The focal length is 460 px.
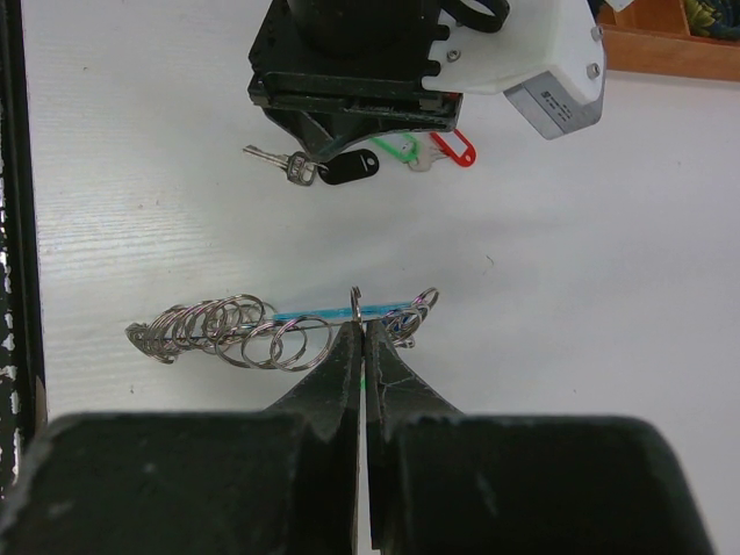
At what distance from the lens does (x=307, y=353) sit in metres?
0.304

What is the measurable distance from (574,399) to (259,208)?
284 millimetres

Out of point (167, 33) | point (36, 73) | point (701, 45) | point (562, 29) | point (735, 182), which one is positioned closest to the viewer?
point (562, 29)

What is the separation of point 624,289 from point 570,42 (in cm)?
28.8

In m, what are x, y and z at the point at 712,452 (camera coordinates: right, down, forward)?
(0.301, 0.154, 0.393)

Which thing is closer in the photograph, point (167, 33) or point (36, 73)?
point (36, 73)

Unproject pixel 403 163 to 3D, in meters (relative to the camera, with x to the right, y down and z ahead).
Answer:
(0.026, -0.088, 0.350)

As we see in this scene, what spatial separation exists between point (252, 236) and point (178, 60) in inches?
5.27

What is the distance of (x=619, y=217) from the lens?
408 mm

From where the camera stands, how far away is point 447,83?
7.15 inches

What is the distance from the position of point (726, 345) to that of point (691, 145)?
0.200 meters

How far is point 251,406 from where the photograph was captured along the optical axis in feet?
0.943

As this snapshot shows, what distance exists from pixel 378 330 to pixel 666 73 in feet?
1.628

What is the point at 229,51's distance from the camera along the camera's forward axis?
325 millimetres

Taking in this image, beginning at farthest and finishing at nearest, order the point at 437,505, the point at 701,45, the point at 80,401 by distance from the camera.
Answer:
the point at 701,45 → the point at 80,401 → the point at 437,505

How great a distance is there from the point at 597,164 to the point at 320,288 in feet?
0.932

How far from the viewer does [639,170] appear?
42.6cm

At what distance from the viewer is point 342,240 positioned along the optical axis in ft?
1.066

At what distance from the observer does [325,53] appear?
0.621 ft

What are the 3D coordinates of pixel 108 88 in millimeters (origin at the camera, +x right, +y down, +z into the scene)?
(-172, -124, 295)

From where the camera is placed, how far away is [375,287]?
0.326m

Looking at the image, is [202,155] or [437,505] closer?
[437,505]

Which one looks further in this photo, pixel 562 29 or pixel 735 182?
pixel 735 182
